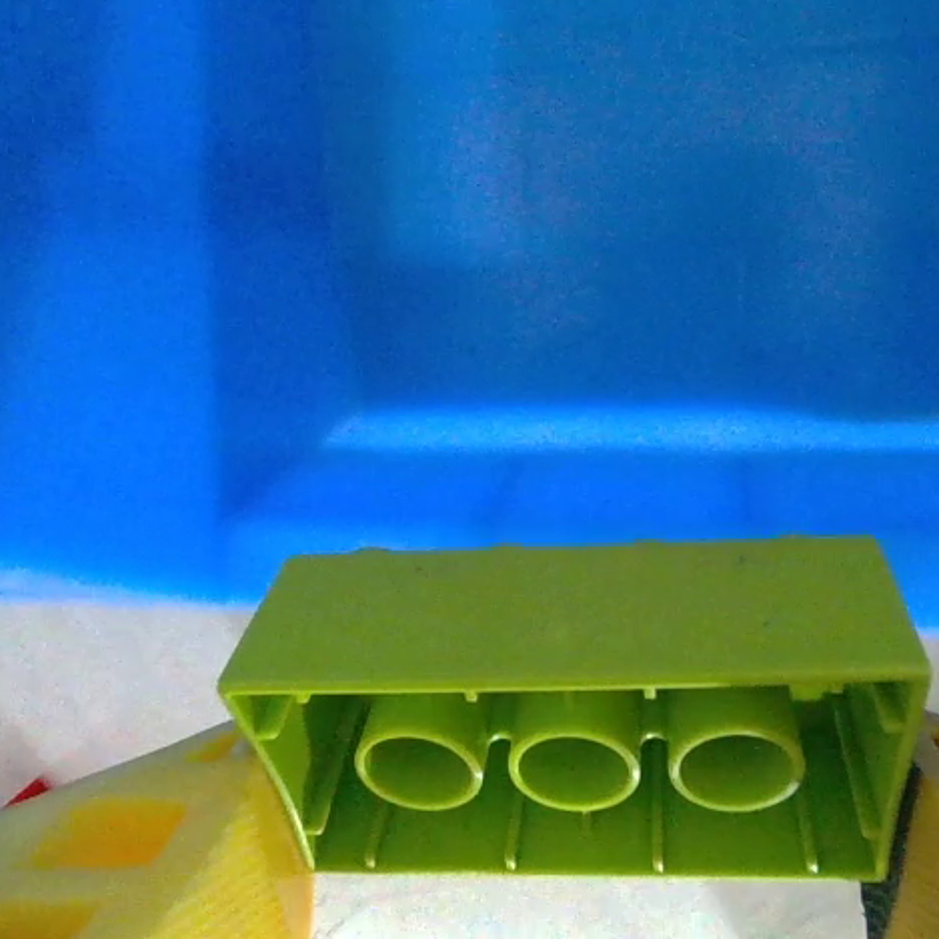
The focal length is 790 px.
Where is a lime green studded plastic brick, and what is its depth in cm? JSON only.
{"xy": [651, 707], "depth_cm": 8.2}
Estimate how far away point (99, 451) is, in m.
0.118
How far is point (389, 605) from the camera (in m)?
0.082
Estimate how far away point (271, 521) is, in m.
0.127
